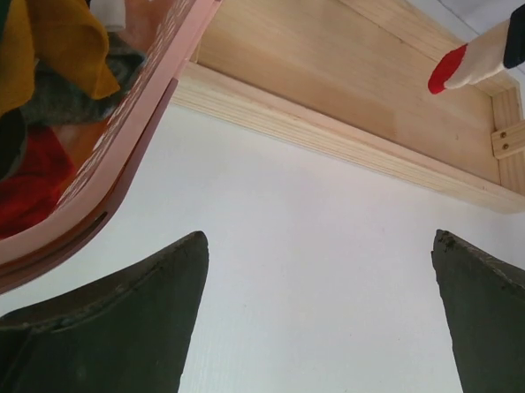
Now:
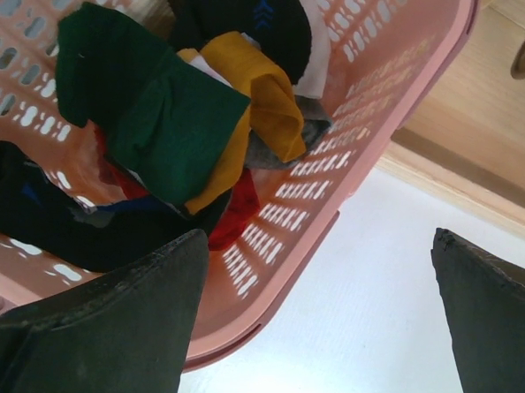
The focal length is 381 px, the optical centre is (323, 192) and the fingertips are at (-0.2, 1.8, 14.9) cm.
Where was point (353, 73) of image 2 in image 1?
[155, 16]
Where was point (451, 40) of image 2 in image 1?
out of view
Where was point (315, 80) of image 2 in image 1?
[113, 8]
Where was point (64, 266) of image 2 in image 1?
out of view
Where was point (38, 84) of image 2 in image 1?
out of view
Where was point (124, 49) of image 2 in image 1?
out of view
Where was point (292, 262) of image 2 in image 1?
[125, 143]
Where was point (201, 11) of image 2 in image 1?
out of view
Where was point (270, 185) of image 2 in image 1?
[83, 144]
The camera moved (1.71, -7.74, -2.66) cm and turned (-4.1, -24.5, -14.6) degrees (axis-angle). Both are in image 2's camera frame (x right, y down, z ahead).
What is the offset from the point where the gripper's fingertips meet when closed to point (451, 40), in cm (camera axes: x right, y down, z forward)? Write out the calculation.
Same point in image 1: out of view, so can't triangulate
Depth by eye ≈ 21.4 cm
Right of the camera = (x − centre x) × depth ÷ focal length = (451 − 323) × 21.4 ÷ 381 = 7.2 cm
Down from the camera = (y − centre y) × depth ÷ focal length = (40 − 192) × 21.4 ÷ 381 = -8.5 cm
From the fingertips = (right, down, depth) − fingertips = (7.2, -8.5, 21.4) − (-0.2, 1.8, 14.9) = (7.4, -10.3, 6.5) cm
Between the fingers? no
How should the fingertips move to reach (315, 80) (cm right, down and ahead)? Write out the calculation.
Same point in image 1: (113, 8)
Lens distortion: small
Corrected for the turn = (113, 8) rotated by (4.1, 24.5, 14.6) degrees = (339, -30)
Disparity in y = -30 − 80 = -110 px
Pixels from centre = -30 − 192 = -222 px
Depth = (focal length × move down − pixels from centre × move ahead) ÷ disparity = (381 × (-7.74) − (-222) × (-2.66)) ÷ (-110) = (-2948.94 − 590.52) ÷ (-110) = -3539.46 ÷ (-110) = 32.2 cm
Right of the camera = (x − centre x) × depth ÷ focal length = (315 − 323) × 32.2 ÷ 381 = -0.7 cm
Down from the camera = (y − centre y) × depth ÷ focal length = (80 − 192) × 32.2 ÷ 381 = -9.5 cm
From the fingertips = (right, down, depth) − fingertips = (-0.7, -9.5, 32.2) − (-0.2, 1.8, 14.9) = (-0.5, -11.3, 17.3) cm
Between the fingers? no
